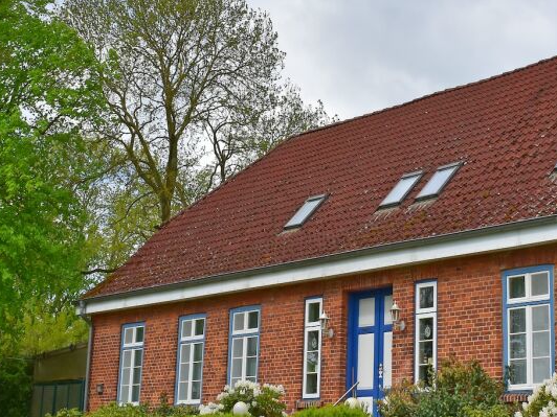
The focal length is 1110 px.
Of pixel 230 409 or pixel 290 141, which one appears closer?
pixel 230 409

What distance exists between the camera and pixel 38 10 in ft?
86.5

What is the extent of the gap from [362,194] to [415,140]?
1.67m

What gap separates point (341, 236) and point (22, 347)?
1888 centimetres

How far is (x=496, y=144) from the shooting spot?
730 inches

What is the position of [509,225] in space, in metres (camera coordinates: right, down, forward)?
(3.27, 0.24, 15.54)

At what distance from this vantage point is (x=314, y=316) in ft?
64.7

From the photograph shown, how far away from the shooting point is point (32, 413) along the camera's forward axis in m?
30.3

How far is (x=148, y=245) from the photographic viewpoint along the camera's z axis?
1014 inches

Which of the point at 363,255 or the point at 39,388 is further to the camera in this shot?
the point at 39,388

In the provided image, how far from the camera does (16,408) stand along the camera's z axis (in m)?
30.0

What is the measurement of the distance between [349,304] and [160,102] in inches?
569

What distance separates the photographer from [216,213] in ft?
82.1

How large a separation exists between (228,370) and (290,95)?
1403 centimetres

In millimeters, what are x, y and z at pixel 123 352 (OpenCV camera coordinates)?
(-3286, 3070, 24344)

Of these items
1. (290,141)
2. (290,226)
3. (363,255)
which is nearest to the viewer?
(363,255)

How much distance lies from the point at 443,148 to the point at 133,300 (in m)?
7.62

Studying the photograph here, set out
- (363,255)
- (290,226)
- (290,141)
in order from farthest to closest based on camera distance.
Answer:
(290,141) → (290,226) → (363,255)

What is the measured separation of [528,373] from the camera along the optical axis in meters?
15.4

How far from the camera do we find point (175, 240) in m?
25.1

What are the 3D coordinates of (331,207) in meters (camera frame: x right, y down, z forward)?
(1.01, -0.02, 21.07)

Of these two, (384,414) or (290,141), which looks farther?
(290,141)

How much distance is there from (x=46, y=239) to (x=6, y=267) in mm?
1330
